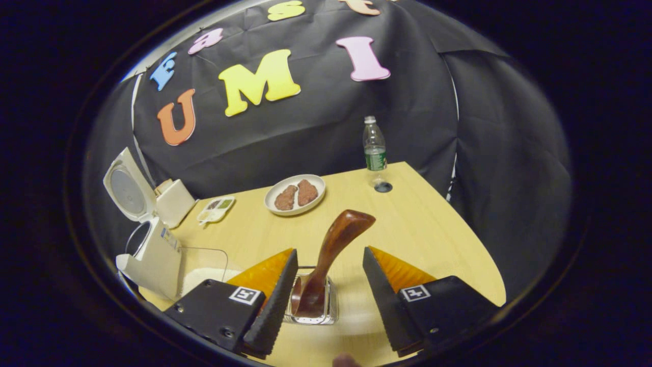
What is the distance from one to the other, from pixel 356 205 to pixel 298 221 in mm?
158

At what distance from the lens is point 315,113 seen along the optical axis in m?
0.59

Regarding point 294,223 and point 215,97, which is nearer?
point 294,223

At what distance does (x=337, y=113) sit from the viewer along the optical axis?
59.4cm

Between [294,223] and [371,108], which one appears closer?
[294,223]

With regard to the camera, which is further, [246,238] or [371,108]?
[371,108]

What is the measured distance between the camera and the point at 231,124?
1.941 ft

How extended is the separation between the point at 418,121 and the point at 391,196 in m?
0.47

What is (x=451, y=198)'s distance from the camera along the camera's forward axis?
0.77 m

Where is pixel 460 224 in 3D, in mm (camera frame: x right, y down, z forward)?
(297, 92, 262)

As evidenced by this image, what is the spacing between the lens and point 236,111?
0.57 metres

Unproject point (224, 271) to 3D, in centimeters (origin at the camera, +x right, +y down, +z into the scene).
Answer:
(-23.3, 21.7, 26.9)

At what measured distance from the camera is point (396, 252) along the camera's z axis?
0.26m

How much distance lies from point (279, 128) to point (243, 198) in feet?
1.17

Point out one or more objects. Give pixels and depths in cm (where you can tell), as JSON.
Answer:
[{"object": "bottle", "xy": [375, 152], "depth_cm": 41.3}, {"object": "grain dish", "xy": [216, 208], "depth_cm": 54.3}, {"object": "wire chopstick holder", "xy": [311, 306]}, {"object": "wooden spoon", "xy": [328, 255], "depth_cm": 13.7}, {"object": "open rice cooker", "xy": [147, 255]}]

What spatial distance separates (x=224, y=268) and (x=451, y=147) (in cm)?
105.9

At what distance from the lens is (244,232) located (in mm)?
408

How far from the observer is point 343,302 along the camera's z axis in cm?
19.8
